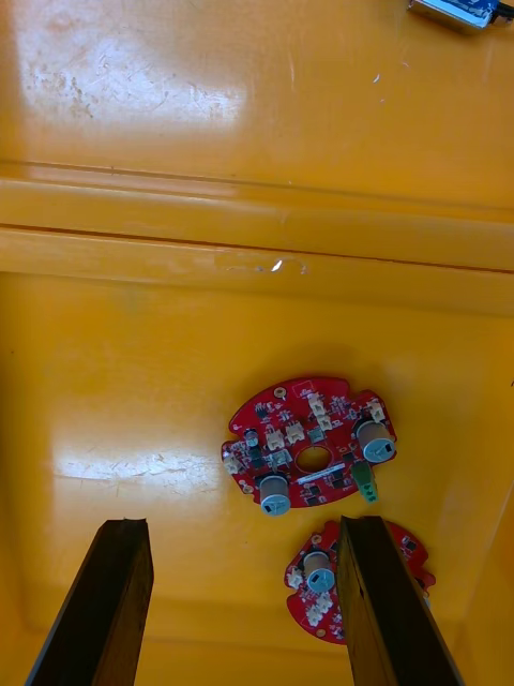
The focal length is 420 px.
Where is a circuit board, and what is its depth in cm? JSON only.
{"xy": [275, 430], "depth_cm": 21.9}
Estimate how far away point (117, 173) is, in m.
0.194
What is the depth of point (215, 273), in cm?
14.3
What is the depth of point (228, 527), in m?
0.258
